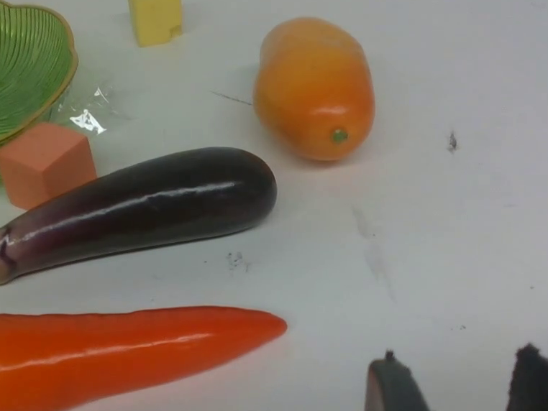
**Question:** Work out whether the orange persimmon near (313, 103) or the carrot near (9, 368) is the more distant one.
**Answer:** The orange persimmon.

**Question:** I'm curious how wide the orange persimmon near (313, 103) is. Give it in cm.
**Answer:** 6.6 cm.

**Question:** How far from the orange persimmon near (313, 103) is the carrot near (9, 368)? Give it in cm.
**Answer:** 19.6 cm.

